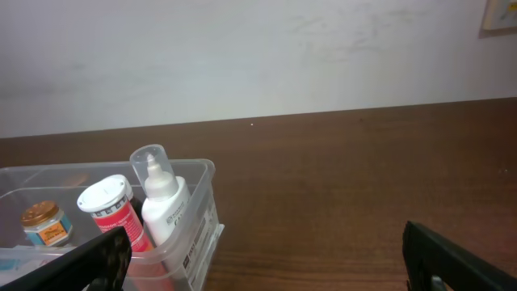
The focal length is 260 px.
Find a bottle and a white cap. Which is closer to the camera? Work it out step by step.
Bottle: pixel (166, 187), depth ≈ 24.3 cm
White cap: pixel (102, 194), depth ≈ 19.8 cm
Compare the depths: 19.8 < 24.3
Closer to the camera: white cap
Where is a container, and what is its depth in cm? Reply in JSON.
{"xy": [56, 183], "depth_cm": 34.6}
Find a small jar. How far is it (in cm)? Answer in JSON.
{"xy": [45, 222], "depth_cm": 33.4}
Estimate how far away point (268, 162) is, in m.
0.462
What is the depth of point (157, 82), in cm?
65.3
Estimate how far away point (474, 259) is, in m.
0.064
